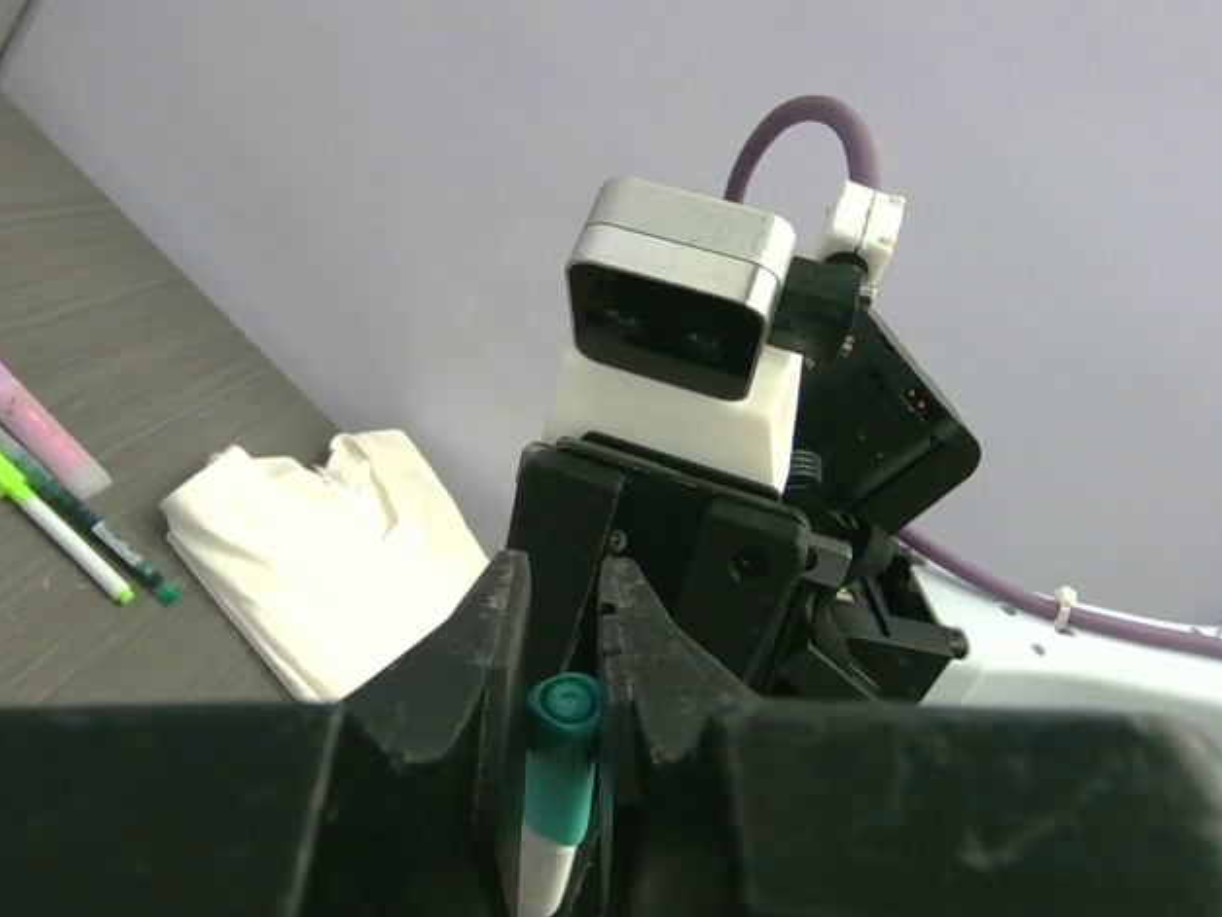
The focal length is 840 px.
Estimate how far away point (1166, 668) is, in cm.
31.8
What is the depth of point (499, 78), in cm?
59.7
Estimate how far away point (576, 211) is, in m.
0.62
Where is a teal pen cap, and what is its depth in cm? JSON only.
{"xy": [563, 701], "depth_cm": 12.2}
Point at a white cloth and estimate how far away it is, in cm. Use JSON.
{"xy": [333, 555], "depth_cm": 54.6}
